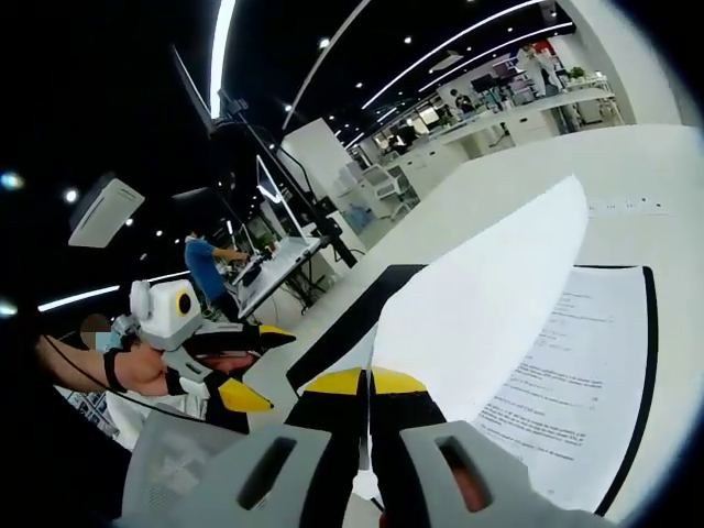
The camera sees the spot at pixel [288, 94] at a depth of 298 cm.
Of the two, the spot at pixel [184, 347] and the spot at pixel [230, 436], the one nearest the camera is the spot at pixel [184, 347].
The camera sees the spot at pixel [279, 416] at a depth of 30 cm.
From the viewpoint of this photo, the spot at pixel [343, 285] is 58 cm away.
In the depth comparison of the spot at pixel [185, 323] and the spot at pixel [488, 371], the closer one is the spot at pixel [488, 371].
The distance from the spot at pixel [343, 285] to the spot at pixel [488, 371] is 44 cm.
